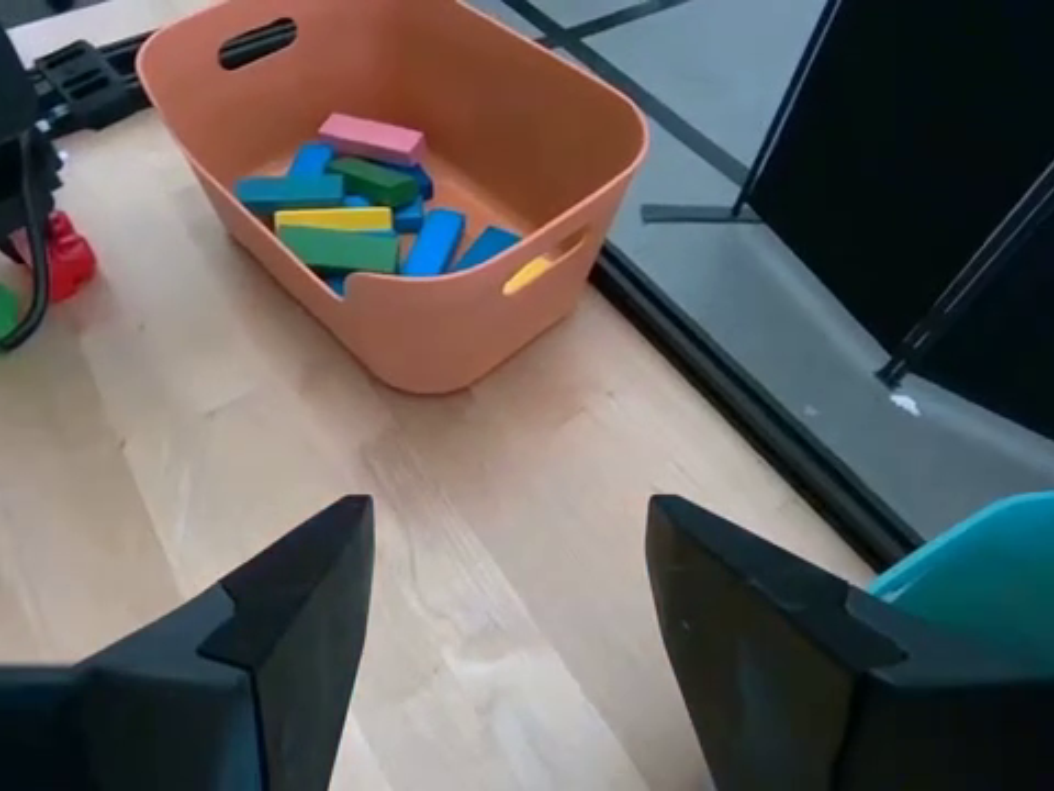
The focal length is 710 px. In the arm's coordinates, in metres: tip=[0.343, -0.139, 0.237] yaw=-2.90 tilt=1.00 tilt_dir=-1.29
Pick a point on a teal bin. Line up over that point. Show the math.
Teal bin: pixel (1026, 578)
Going straight down, the gripper lands at: (506, 780)
Error right in the image ≈ 0.200 m
Error up in the image ≈ 0.055 m
Image right, in the arm's axes = (cos(yaw), sin(yaw)) = (cos(-2.90), sin(-2.90)) = (-0.971, -0.239)
Image up, in the arm's axes = (-sin(yaw), cos(yaw)) = (0.239, -0.971)
Move = error right · image right + error up · image up = 0.200 · (-0.971, -0.239) + 0.055 · (0.239, -0.971) = (-0.181, -0.101) m
Target = tip + move = (0.343, -0.139) + (-0.181, -0.101) = (0.162, -0.240) m
Length of the move = √((-0.181)² + (-0.101)²) = 0.207 m
Lined up already (within 0.02 m)? 0.207 ≥ 0.02, so no
